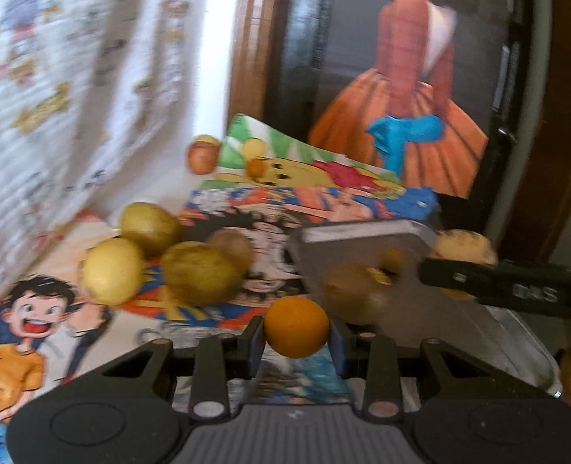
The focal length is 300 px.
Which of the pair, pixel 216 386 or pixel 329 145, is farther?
pixel 329 145

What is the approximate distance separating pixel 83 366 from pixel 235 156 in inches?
19.07

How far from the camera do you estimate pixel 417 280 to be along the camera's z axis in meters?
0.30

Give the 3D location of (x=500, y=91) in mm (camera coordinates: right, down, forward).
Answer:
(722, -496, 733)

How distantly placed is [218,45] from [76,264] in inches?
19.69

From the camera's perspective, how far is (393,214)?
41.1 centimetres

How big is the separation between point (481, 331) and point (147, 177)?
509 millimetres

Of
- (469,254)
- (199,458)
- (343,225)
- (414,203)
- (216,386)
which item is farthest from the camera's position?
(414,203)

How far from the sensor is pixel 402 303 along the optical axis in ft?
0.89

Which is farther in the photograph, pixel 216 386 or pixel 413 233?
pixel 413 233

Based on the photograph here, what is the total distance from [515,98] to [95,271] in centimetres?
121.6

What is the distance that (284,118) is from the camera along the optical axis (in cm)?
80.3

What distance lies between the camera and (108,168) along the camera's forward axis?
312 mm

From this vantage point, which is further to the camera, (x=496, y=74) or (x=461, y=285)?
(x=496, y=74)

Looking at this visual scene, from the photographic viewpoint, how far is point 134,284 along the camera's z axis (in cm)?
22.3

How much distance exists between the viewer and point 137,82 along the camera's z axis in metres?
0.32

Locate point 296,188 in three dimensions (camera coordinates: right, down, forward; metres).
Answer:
(0.016, -0.065, 0.441)

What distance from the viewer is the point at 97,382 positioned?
0.199 feet

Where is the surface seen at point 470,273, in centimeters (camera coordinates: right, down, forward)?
(10.2, 2.2, 14.0)

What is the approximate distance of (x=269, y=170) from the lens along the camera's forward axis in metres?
0.57

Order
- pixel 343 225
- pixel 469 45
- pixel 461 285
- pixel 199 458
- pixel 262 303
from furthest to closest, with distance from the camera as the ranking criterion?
1. pixel 469 45
2. pixel 343 225
3. pixel 262 303
4. pixel 461 285
5. pixel 199 458

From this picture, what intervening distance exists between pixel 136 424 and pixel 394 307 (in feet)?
0.85

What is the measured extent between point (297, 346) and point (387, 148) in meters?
0.84
